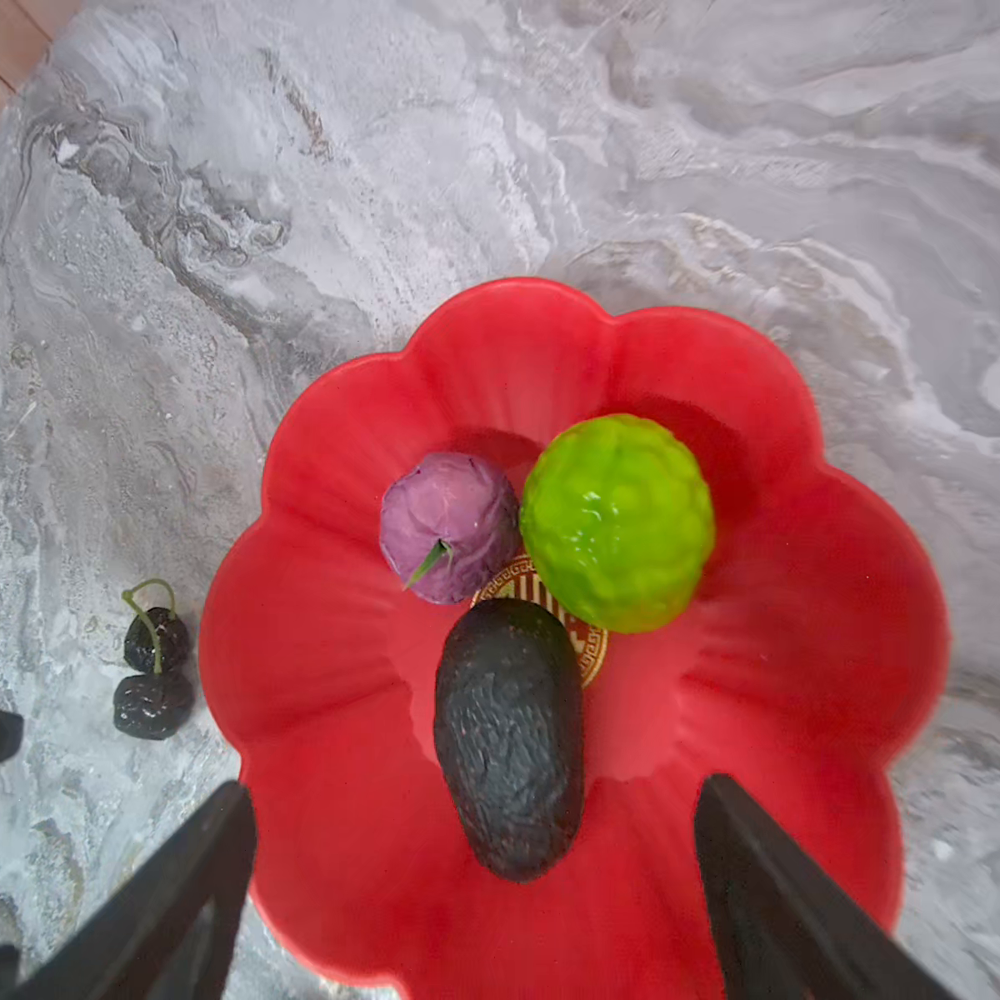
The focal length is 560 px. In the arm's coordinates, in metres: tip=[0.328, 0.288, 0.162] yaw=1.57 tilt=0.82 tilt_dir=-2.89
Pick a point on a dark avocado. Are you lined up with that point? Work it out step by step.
Dark avocado: at (510, 752)
Where the gripper would land if lowered straight down: (537, 749)
Offset right in the image ≈ -0.008 m
Offset up in the image ≈ -0.001 m
Image right, in the arm's axes = (cos(yaw), sin(yaw)) = (cos(1.57), sin(1.57)) = (0.001, 1.000)
Image up, in the arm's axes = (-sin(yaw), cos(yaw)) = (-1.000, 0.001)
Move = offset right × image right + offset up × image up = -0.008 × (0.001, 1.000) + (-0.001) × (-1.000, 0.001) = (0.001, -0.008) m
Target = tip + move = (0.328, 0.288) + (0.001, -0.008) = (0.329, 0.280) m
Length of the move = √(0.001² + (-0.008)²) = 0.008 m
Lined up (within 0.02 m)? 0.008 < 0.02, so yes
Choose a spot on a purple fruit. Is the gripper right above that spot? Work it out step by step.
Purple fruit: at (449, 512)
Where the gripper would land if lowered straight down: (537, 749)
Offset right in the image ≈ -0.029 m
Offset up in the image ≈ 0.076 m
Image right, in the arm's axes = (cos(yaw), sin(yaw)) = (cos(1.57), sin(1.57)) = (0.001, 1.000)
Image up, in the arm's axes = (-sin(yaw), cos(yaw)) = (-1.000, 0.001)
Move = offset right × image right + offset up × image up = -0.029 × (0.001, 1.000) + 0.076 × (-1.000, 0.001) = (-0.076, -0.029) m
Target = tip + move = (0.328, 0.288) + (-0.076, -0.029) = (0.252, 0.259) m
Length of the move = √((-0.076)² + (-0.029)²) = 0.081 m
Lined up (within 0.02 m)? 0.081 ≥ 0.02, so no
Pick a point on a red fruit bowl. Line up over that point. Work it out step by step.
Red fruit bowl: at (782, 689)
Where the gripper would land if lowered straight down: (537, 749)
Offset right in the image ≈ 0.083 m
Offset up in the image ≈ 0.017 m
Image right, in the arm's axes = (cos(yaw), sin(yaw)) = (cos(1.57), sin(1.57)) = (0.001, 1.000)
Image up, in the arm's axes = (-sin(yaw), cos(yaw)) = (-1.000, 0.001)
Move = offset right × image right + offset up × image up = 0.083 × (0.001, 1.000) + 0.017 × (-1.000, 0.001) = (-0.017, 0.083) m
Target = tip + move = (0.328, 0.288) + (-0.017, 0.083) = (0.311, 0.371) m
Length of the move = √((-0.017)² + 0.083²) = 0.085 m
Lined up before the move (within 0.02 m)? 0.085 ≥ 0.02, so no
